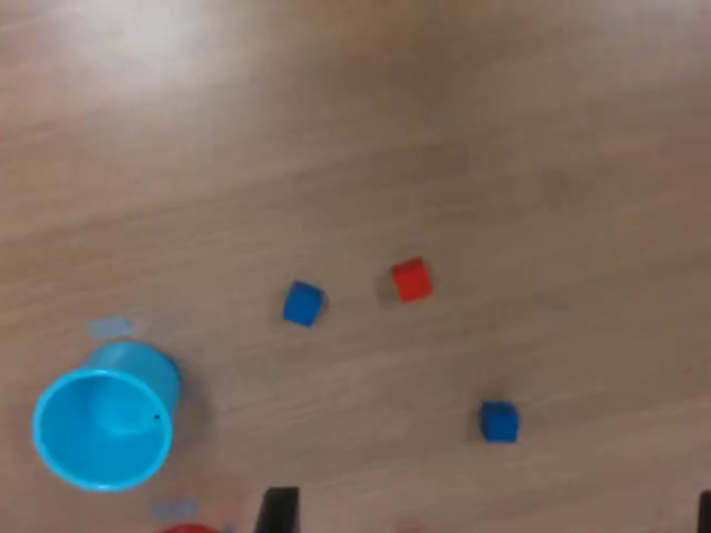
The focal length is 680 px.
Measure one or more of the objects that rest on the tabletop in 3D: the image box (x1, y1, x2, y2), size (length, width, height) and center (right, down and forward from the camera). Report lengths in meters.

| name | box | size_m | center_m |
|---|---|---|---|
| blue cube | [283, 281, 324, 326] | [0.028, 0.027, 0.030] | [-0.042, 0.028, 0.540] |
| red cube | [392, 258, 433, 303] | [0.027, 0.026, 0.028] | [0.044, 0.010, 0.542] |
| blue cup | [32, 341, 180, 492] | [0.096, 0.095, 0.076] | [-0.185, 0.110, 0.531] |
| blue cube | [480, 402, 519, 443] | [0.028, 0.025, 0.027] | [0.121, 0.132, 0.581] |

